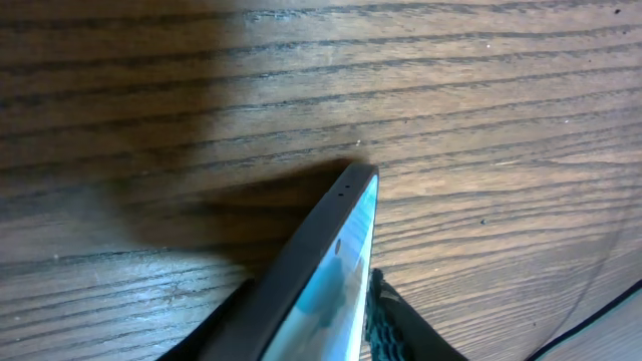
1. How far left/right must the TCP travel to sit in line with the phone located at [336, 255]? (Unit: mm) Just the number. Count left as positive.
-4
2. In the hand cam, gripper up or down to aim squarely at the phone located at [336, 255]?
up
